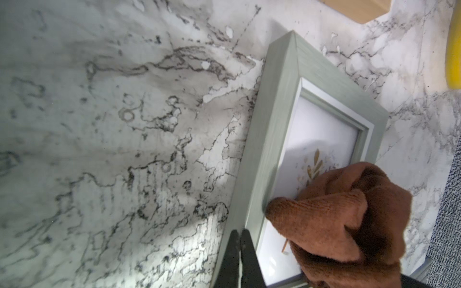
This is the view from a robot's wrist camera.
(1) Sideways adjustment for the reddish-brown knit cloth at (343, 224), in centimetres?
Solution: right by 6.6 cm
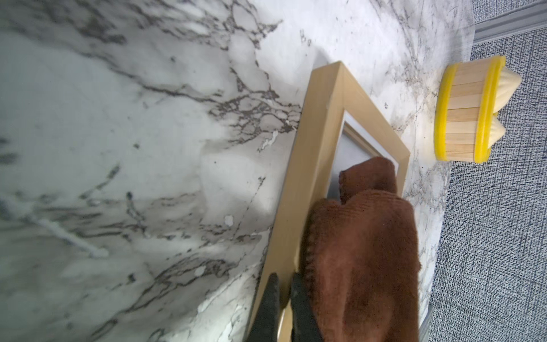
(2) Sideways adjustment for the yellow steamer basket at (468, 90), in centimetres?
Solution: right by 30.4 cm
